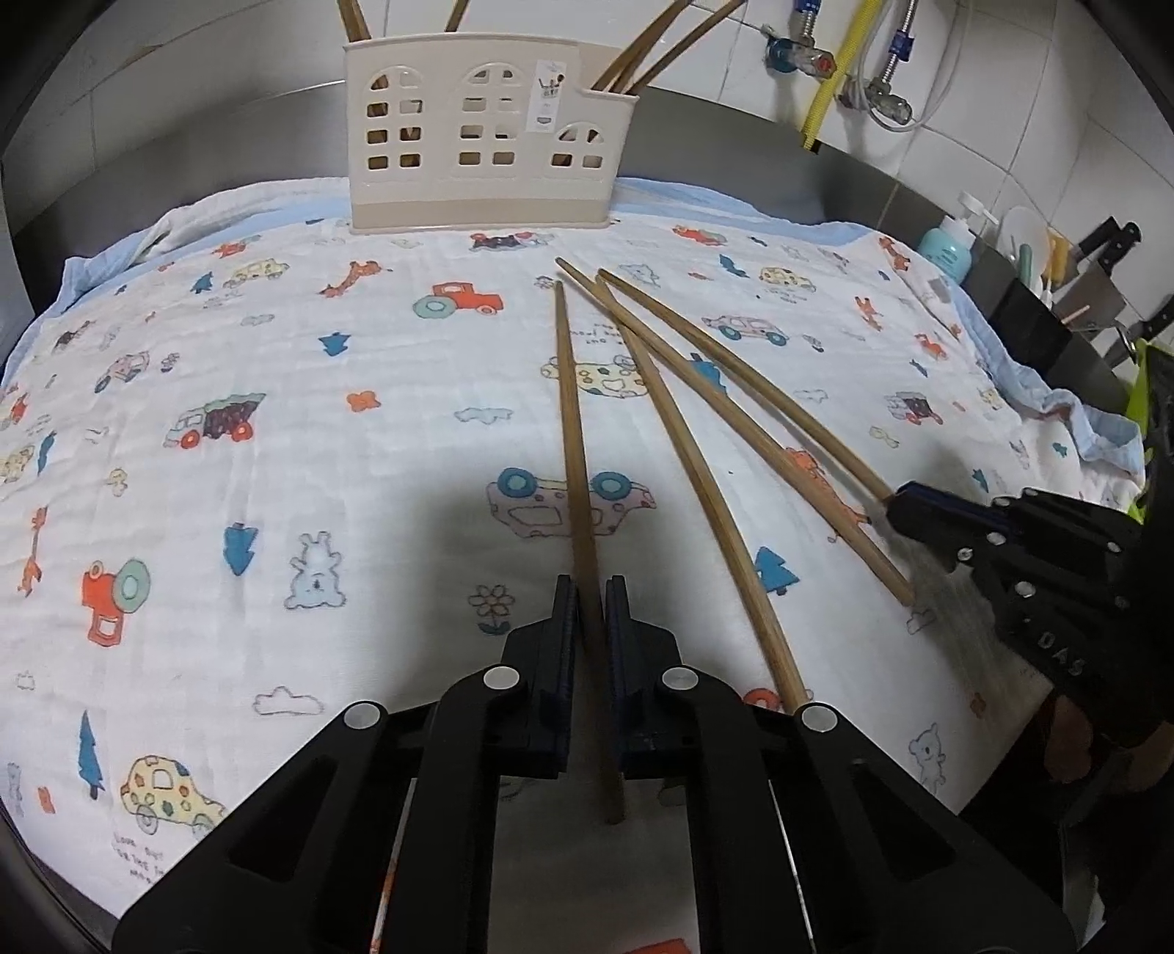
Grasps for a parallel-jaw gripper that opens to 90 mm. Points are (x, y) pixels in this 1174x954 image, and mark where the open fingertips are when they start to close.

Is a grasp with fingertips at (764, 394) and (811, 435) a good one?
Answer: No

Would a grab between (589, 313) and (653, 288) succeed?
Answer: No

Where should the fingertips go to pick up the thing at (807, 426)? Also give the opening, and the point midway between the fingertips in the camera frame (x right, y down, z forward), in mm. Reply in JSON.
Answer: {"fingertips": [[763, 440], [806, 393]], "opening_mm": 54, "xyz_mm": [92, -29, 198]}

